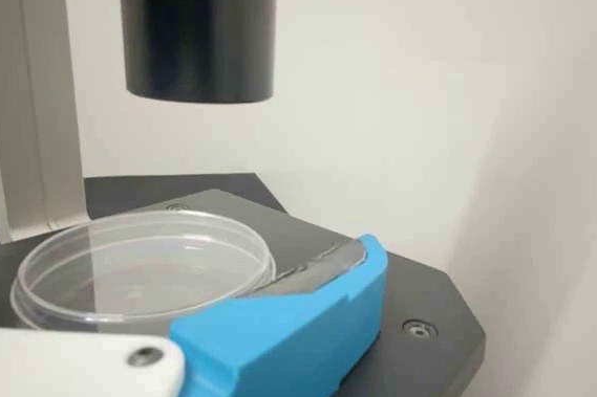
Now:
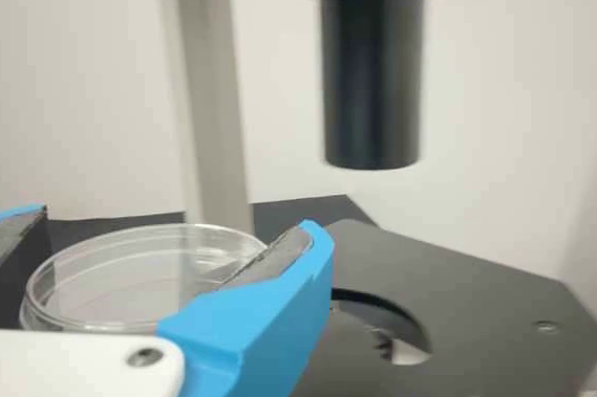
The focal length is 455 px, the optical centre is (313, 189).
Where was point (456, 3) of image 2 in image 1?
out of view
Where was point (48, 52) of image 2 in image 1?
out of view
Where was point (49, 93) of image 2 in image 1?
out of view
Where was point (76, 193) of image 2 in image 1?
out of view
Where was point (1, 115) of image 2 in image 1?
out of view
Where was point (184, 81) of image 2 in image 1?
out of view
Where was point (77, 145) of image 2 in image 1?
out of view
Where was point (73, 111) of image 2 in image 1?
out of view
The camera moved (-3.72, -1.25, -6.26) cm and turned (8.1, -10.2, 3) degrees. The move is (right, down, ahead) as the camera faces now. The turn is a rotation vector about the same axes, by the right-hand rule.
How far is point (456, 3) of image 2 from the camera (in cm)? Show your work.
Same point in image 1: out of view, so can't triangulate
Depth by eye ≈ 88.8 cm
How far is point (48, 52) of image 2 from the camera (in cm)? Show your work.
Same point in image 1: out of view, so can't triangulate
Depth by eye ≈ 89.5 cm
